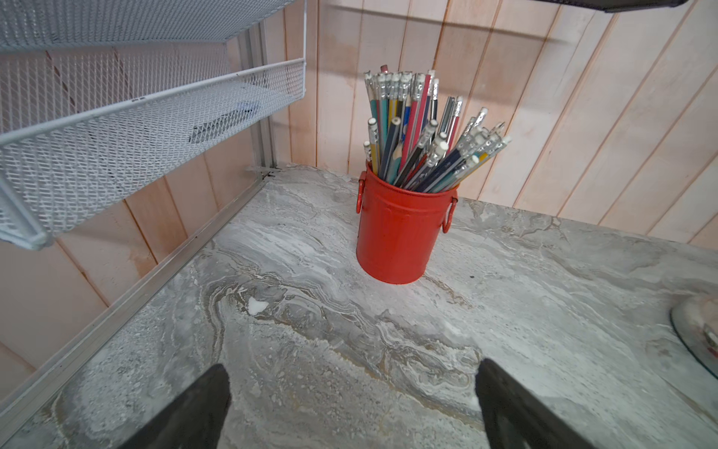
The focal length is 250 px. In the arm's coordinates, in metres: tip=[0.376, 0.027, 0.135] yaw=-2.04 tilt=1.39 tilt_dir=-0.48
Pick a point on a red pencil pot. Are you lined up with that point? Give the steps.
Red pencil pot: pixel (402, 220)
Where the gripper would land, going straight down: below the picture
Gap right in the picture ≈ 0.055 m
Gap up in the picture ≈ 0.153 m
Picture right, in the arm's axes = (cos(yaw), sin(yaw)) = (cos(-2.04), sin(-2.04)) = (-0.452, -0.892)
Picture up, in the arm's axes = (-sin(yaw), cos(yaw)) = (0.892, -0.452)
Move = gap right × picture right + gap up × picture up = 0.055 × (-0.452, -0.892) + 0.153 × (0.892, -0.452) = (0.112, -0.118) m
Target = tip + move = (0.376, 0.027) + (0.112, -0.118) = (0.488, -0.091) m
Length of the move = √(0.112² + (-0.118)²) = 0.163 m
Lined up (within 0.02 m)? 0.163 ≥ 0.02, so no
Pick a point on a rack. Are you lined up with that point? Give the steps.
Rack: pixel (88, 144)
Where the gripper would land, going straight down: below the picture
Gap right in the picture ≈ -0.148 m
Gap up in the picture ≈ 0.097 m
Picture right, in the arm's axes = (cos(yaw), sin(yaw)) = (cos(-2.04), sin(-2.04)) = (-0.452, -0.892)
Picture up, in the arm's axes = (-sin(yaw), cos(yaw)) = (0.892, -0.452)
Move = gap right × picture right + gap up × picture up = -0.148 × (-0.452, -0.892) + 0.097 × (0.892, -0.452) = (0.153, 0.088) m
Target = tip + move = (0.376, 0.027) + (0.153, 0.088) = (0.529, 0.115) m
Length of the move = √(0.153² + 0.088²) = 0.177 m
Lined up (within 0.02 m)? 0.177 ≥ 0.02, so no
